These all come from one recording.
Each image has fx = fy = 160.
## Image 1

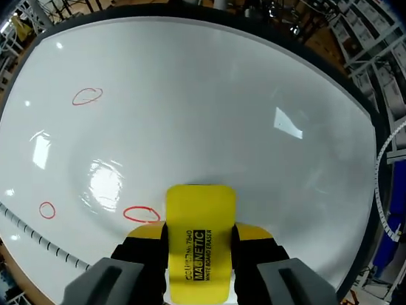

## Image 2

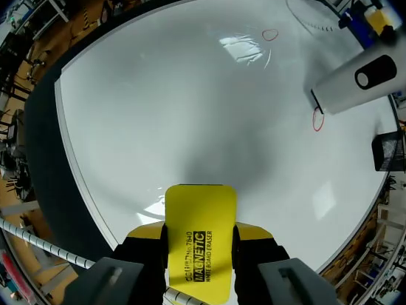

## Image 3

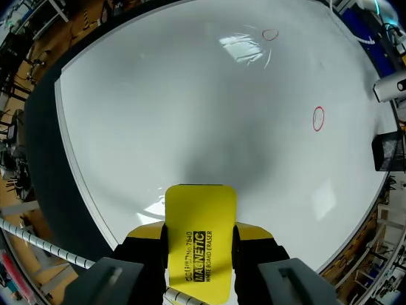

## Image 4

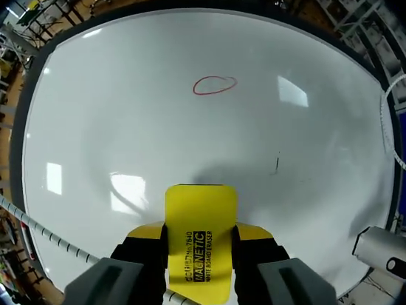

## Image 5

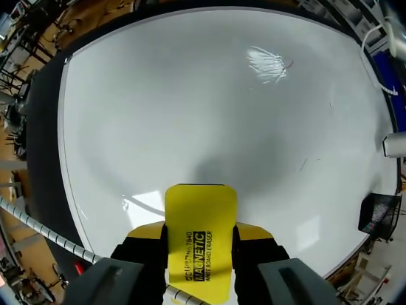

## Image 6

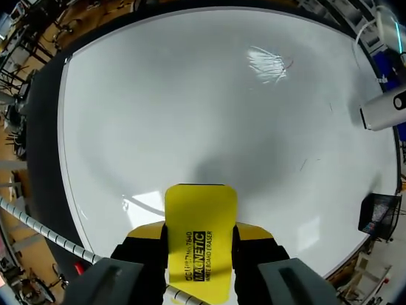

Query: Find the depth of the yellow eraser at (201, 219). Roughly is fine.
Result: 0.09 metres
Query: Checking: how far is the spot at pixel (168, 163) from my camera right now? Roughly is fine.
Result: 0.17 metres
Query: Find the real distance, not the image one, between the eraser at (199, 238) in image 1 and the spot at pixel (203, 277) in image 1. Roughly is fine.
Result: 0.03 metres
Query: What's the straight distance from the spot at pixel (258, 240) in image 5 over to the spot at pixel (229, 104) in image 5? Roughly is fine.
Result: 0.15 metres
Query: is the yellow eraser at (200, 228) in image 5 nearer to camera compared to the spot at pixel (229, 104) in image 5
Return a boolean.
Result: true
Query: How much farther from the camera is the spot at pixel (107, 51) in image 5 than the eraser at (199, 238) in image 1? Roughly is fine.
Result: 0.10 metres
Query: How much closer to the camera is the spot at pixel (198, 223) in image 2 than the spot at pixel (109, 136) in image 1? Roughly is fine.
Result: 0.05 metres
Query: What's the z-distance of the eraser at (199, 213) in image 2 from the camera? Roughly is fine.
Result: 0.09 metres
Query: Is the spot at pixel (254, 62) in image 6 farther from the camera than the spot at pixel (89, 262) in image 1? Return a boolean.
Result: true
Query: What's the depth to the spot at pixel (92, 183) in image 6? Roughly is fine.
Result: 0.17 metres
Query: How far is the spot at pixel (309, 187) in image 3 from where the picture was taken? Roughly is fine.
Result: 0.18 metres
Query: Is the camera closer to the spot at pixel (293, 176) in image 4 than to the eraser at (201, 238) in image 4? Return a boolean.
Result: false
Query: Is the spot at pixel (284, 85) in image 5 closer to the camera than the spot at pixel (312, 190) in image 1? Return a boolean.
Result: false
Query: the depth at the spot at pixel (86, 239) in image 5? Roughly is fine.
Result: 0.16 metres
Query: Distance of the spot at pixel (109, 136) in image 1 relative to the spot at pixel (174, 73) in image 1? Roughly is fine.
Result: 0.09 metres
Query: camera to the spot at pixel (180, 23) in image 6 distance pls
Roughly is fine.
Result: 0.19 metres
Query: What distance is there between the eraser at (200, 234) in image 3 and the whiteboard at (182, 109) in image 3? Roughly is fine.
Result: 0.14 metres
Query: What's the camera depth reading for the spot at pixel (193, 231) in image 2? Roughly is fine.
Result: 0.09 metres
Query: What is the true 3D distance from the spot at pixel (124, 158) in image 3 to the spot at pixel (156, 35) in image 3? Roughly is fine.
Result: 0.19 metres
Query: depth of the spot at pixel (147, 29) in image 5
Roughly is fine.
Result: 0.19 metres
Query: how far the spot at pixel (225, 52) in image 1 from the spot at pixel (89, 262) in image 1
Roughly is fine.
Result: 0.31 metres
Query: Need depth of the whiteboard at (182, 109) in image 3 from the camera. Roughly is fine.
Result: 0.18 metres
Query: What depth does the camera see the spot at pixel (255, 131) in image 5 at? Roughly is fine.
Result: 0.18 metres
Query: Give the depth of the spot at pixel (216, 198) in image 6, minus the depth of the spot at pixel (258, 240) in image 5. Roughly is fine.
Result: 0.02 metres
